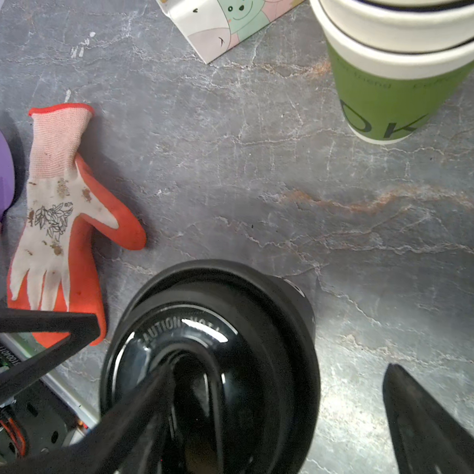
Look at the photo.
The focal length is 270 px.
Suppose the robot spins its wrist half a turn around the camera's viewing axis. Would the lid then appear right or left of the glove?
left
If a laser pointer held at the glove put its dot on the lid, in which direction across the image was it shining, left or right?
right
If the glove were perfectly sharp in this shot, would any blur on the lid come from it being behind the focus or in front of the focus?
in front of the focus
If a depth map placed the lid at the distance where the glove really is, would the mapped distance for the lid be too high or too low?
too high
